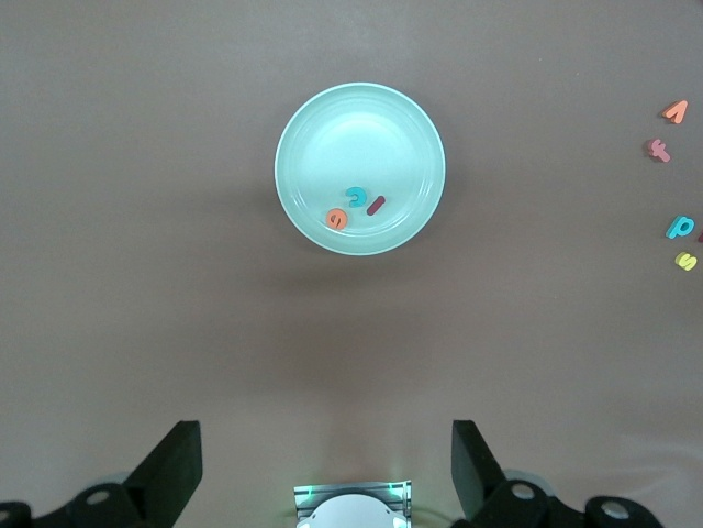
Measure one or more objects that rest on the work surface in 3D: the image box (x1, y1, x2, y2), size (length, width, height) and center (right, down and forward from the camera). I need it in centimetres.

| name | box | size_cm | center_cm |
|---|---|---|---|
| turquoise plate | [275, 82, 445, 255] | [19.1, 19.1, 2.3] | [0.9, -10.9, 50.7] |

